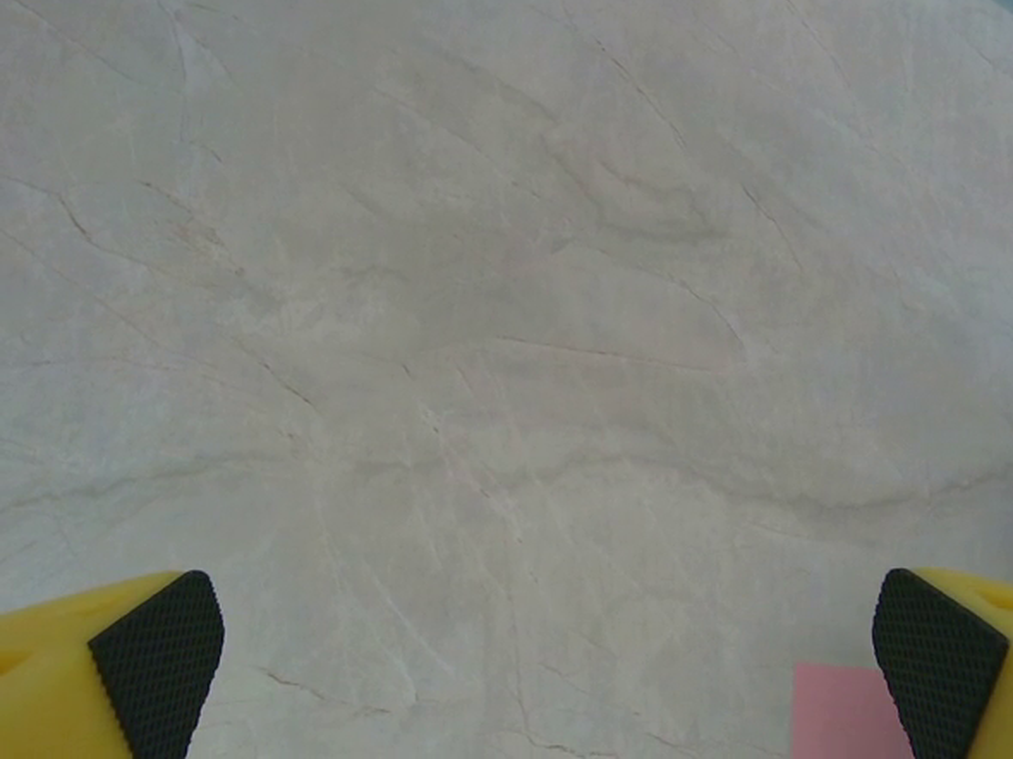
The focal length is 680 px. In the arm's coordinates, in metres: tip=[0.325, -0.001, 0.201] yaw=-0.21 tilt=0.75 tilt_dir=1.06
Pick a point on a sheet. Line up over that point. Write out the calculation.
Sheet: pixel (842, 716)
Where the gripper would land: (417, 551)
Gap right in the picture ≈ 0.185 m
Gap up in the picture ≈ -0.073 m
Picture right, in the arm's axes = (cos(yaw), sin(yaw)) = (cos(-0.21), sin(-0.21)) = (0.978, -0.208)
Picture up, in the arm's axes = (-sin(yaw), cos(yaw)) = (0.208, 0.978)
Move = gap right * picture right + gap up * picture up = 0.185 * (0.978, -0.208) + (-0.073) * (0.208, 0.978) = (0.166, -0.110) m
New position = tip + move = (0.325, -0.001) + (0.166, -0.110) = (0.491, -0.111) m
Distance to move = sqrt(0.166^2 + (-0.110)^2) = 0.199 m
Lined up before the move (within 0.02 m)? 0.199 >= 0.02, so no
